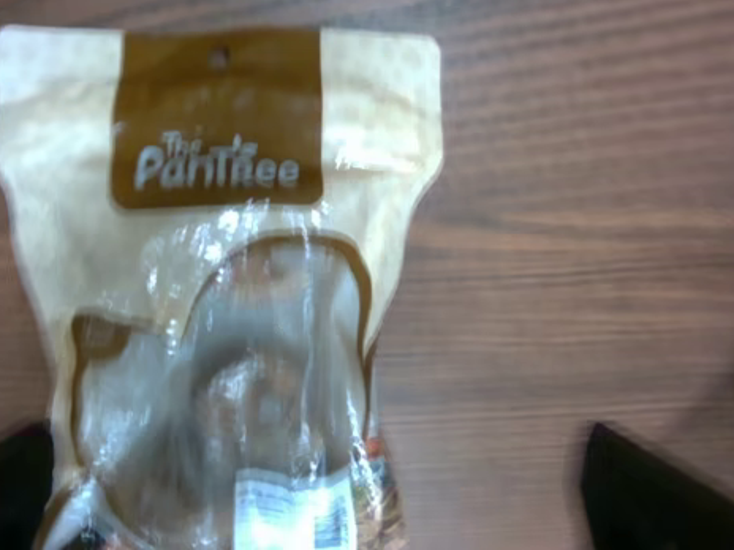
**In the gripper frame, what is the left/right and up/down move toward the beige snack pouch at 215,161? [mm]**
Left: 30 mm, then up: 29 mm.

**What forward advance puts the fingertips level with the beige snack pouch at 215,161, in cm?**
9.7 cm.

